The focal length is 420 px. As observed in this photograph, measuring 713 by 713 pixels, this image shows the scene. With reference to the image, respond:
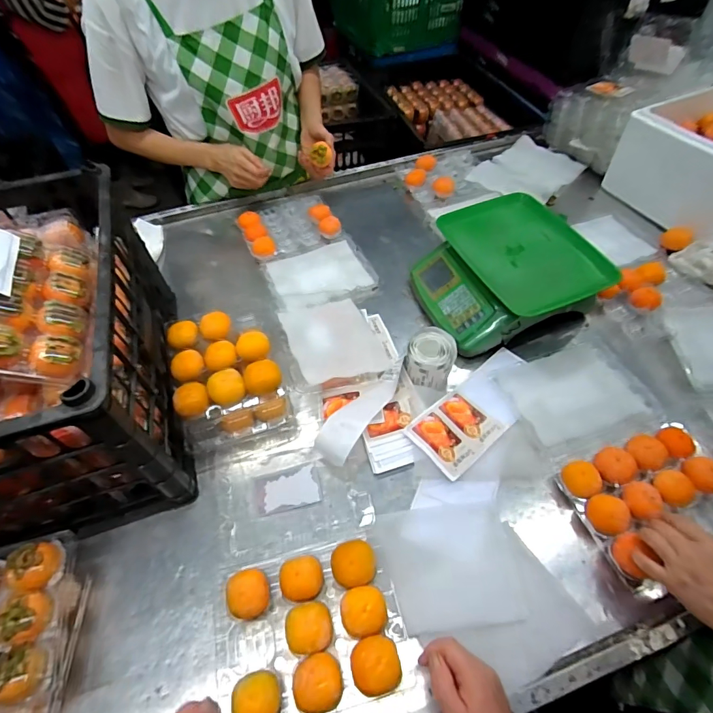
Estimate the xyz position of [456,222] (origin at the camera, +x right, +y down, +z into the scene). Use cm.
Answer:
(20.1, -27.1, 85.3)

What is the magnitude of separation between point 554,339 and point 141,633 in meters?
0.798

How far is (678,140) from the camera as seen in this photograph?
88.2 cm

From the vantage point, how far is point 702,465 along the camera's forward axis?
1.949 feet

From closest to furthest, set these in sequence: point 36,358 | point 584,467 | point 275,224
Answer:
point 36,358 → point 584,467 → point 275,224

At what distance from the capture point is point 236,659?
20.09 inches

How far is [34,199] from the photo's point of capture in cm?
65.2

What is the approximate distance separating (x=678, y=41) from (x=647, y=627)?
129.9 cm

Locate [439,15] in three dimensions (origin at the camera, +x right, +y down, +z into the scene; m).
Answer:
(0.306, -1.255, 1.555)

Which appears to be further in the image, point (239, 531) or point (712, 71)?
point (712, 71)

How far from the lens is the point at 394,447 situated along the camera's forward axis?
660 mm

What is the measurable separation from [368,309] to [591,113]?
31.16 inches

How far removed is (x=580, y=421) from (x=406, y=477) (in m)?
0.298

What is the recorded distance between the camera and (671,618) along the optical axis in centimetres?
52.5

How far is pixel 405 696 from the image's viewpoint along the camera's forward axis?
0.487 metres

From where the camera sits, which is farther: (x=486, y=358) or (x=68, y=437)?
(x=486, y=358)

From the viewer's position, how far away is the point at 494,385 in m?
0.729

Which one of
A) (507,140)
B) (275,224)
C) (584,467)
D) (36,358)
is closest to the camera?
(36,358)

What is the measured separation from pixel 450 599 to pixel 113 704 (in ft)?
1.371

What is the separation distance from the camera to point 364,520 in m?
0.586

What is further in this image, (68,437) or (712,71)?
(712,71)

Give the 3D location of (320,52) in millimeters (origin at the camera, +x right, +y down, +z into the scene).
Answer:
(-85, -724, 1007)

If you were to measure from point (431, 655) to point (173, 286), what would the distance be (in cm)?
88.8
